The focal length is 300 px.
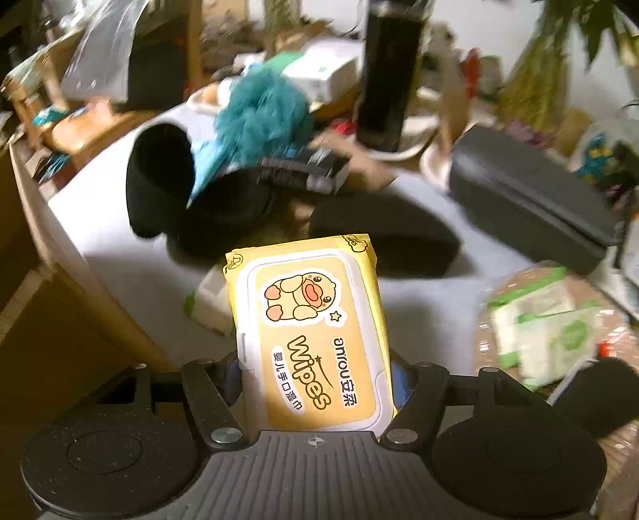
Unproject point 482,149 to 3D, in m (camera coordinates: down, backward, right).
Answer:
(-0.130, -0.250, 0.169)

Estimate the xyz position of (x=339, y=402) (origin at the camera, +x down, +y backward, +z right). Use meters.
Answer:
(0.044, -0.100, 0.008)

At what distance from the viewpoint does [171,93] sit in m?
0.60

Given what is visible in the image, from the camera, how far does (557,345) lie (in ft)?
0.57

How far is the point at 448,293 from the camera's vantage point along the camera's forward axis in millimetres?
246

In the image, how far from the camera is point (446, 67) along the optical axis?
0.27 m

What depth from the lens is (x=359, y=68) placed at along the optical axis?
14.13 inches

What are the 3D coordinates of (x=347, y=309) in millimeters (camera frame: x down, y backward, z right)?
(13, -121, 13)

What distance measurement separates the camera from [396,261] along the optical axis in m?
0.23

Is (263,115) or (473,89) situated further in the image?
(473,89)

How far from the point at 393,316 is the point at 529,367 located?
0.401ft

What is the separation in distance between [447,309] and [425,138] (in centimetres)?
25.6

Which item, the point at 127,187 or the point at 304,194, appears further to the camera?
the point at 304,194

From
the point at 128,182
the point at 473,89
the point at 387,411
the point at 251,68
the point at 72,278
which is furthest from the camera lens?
the point at 473,89

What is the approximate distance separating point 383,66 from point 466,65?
490 mm

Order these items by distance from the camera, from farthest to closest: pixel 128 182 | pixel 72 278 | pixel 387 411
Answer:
1. pixel 128 182
2. pixel 387 411
3. pixel 72 278

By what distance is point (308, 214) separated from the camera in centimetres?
26.7

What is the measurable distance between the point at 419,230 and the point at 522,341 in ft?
0.40

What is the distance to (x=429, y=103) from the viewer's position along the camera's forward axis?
1.501ft

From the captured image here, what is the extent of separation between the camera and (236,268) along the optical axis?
0.442ft

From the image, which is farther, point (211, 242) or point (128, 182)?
point (211, 242)

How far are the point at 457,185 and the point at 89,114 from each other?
36.82 inches

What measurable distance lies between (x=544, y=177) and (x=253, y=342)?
0.31m
